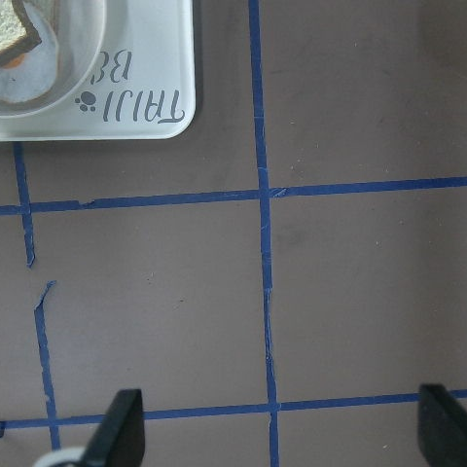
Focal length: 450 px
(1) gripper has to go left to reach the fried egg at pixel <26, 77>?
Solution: yes
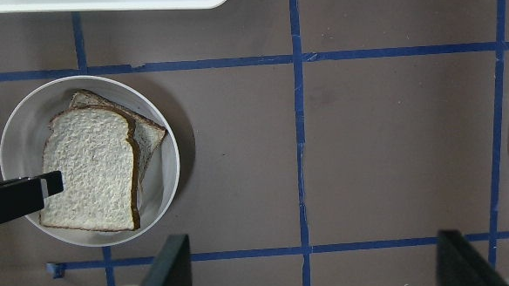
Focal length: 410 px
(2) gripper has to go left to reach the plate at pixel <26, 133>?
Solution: yes
